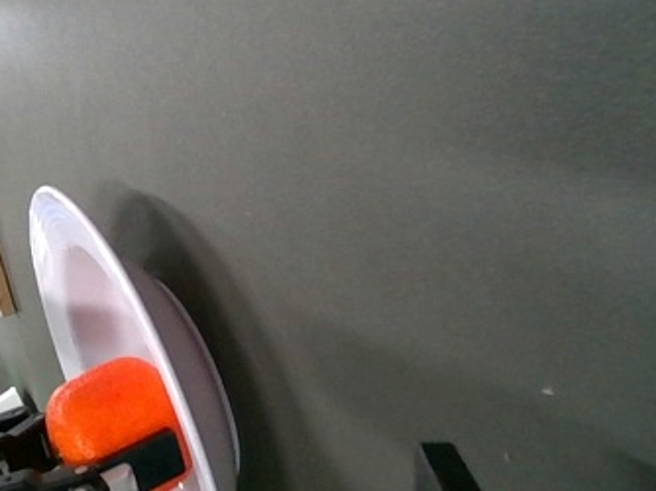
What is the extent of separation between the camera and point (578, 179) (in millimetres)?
138

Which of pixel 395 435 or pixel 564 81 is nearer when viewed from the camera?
pixel 564 81

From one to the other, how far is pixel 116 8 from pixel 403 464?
19.7 centimetres

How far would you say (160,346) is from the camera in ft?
0.854

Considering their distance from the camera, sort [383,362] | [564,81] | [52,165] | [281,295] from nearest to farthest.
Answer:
[564,81], [383,362], [281,295], [52,165]

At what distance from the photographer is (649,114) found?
0.123 meters

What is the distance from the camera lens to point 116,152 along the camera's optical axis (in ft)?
1.120

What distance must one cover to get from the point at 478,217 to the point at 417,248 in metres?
0.024

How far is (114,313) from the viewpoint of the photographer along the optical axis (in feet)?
1.297

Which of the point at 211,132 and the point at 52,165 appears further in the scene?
the point at 52,165

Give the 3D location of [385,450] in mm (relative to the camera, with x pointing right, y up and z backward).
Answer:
(16, -59, -227)

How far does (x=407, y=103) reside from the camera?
16.7cm

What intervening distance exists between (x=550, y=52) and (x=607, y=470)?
0.081 metres

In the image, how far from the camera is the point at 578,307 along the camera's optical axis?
14.9 centimetres

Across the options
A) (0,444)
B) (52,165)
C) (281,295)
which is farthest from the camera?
(52,165)

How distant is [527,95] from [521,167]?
0.014m

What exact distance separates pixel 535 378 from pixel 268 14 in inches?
4.40

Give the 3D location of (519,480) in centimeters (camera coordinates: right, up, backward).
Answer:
(4.2, -5.2, -18.0)

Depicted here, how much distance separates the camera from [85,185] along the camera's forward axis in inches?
16.07

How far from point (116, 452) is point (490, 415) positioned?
20.2cm

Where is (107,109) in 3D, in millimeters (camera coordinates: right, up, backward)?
(-101, 62, -335)

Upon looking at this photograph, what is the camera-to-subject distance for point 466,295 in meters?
0.173

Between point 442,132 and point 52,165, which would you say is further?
point 52,165
